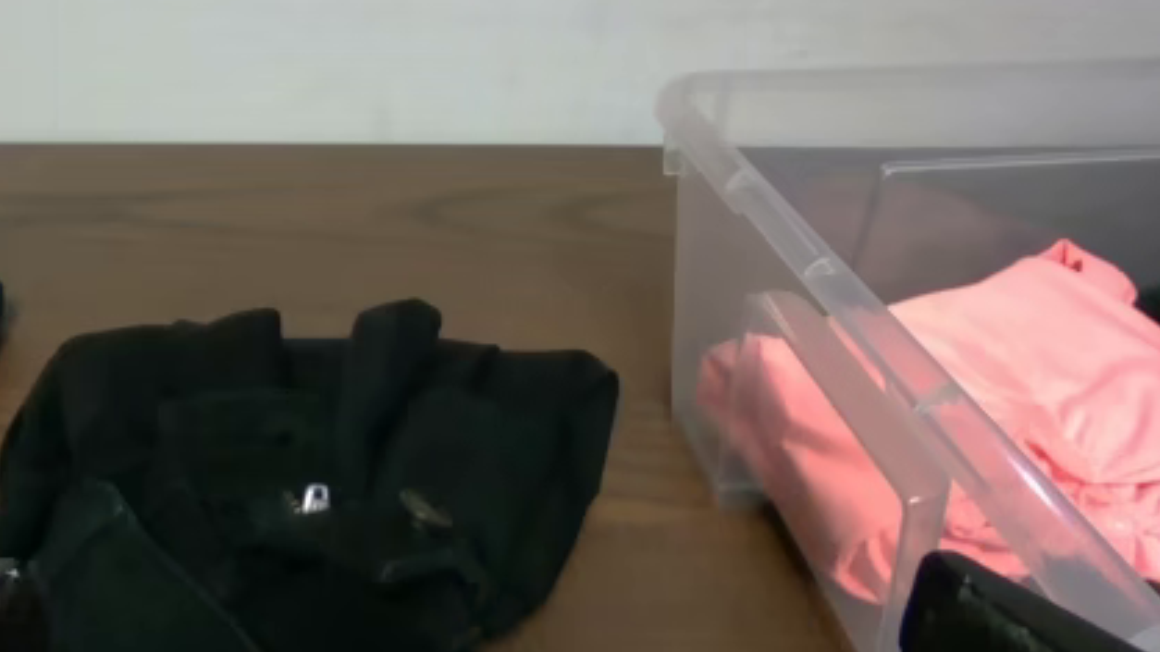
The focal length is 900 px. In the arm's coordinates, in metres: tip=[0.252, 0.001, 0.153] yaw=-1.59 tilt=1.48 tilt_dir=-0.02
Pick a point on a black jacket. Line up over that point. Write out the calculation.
Black jacket: at (314, 509)
Going straight down, the gripper lands: below the picture
Error right in the picture ≈ -0.037 m
Error up in the picture ≈ 0.113 m
Picture right, in the arm's axes = (cos(yaw), sin(yaw)) = (cos(-1.59), sin(-1.59)) = (-0.019, -1.000)
Picture up, in the arm's axes = (-sin(yaw), cos(yaw)) = (1.000, -0.019)
Move = error right × picture right + error up × picture up = -0.037 × (-0.019, -1.000) + 0.113 × (1.000, -0.019) = (0.114, 0.035) m
New position = tip + move = (0.252, 0.001) + (0.114, 0.035) = (0.366, 0.036) m
Distance to move = √(0.114² + 0.035²) = 0.119 m
Lined up to begin with (within 0.02 m)? 0.119 ≥ 0.02, so no
